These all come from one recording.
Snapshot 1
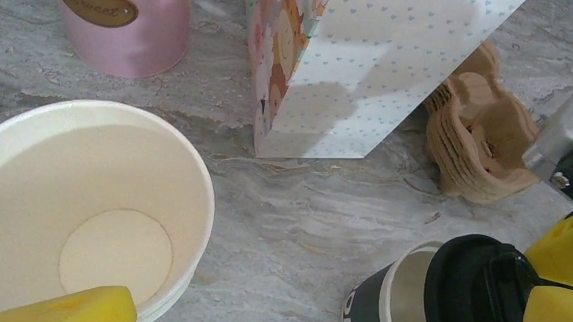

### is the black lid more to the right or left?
right

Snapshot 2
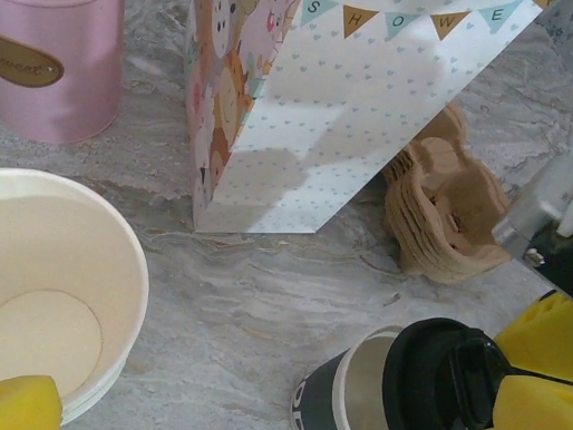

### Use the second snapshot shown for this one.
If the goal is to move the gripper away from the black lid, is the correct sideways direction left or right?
left

